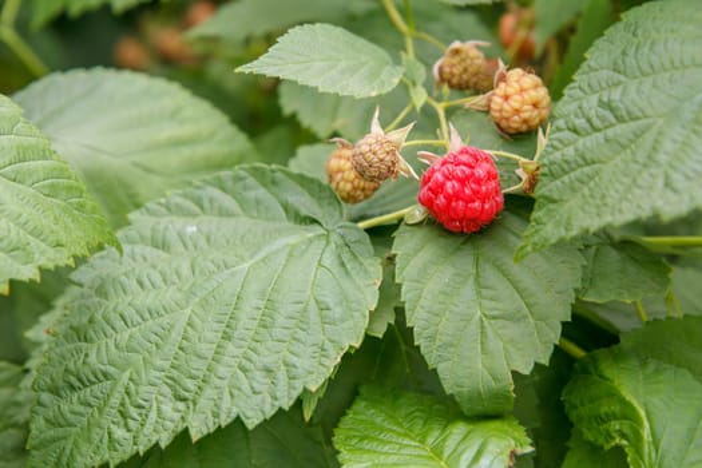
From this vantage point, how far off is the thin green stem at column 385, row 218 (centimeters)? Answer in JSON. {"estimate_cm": 29.1}
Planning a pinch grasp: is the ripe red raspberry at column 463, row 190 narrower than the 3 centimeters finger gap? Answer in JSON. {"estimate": true}
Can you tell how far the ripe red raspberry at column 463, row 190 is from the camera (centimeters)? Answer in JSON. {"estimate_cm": 26.5}
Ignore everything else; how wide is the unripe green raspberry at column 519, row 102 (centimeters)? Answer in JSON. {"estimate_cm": 1.4}
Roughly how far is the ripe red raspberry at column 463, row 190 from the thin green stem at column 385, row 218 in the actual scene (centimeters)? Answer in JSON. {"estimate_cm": 3.1}
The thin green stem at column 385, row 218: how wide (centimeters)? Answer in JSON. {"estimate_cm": 0.2}
